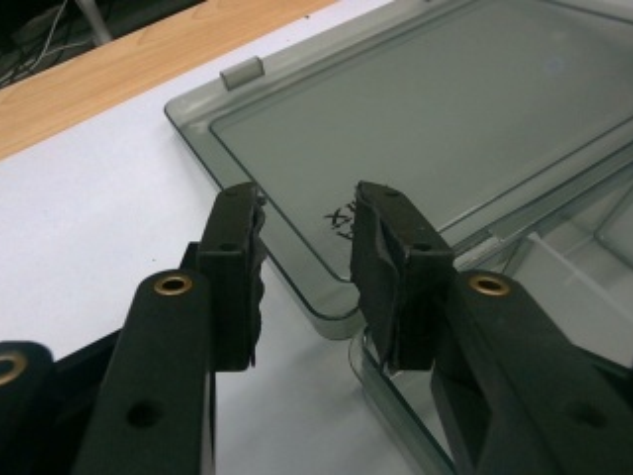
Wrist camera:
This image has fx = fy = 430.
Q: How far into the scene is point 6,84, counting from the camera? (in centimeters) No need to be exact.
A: around 135cm
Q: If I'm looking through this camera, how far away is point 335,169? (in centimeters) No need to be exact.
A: around 17cm
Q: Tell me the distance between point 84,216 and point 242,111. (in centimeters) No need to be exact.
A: around 8cm
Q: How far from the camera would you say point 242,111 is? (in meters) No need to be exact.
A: around 0.19m
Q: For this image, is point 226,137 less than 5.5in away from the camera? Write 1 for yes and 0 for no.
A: 0
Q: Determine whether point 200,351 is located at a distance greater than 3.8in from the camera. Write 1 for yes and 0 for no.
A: 0
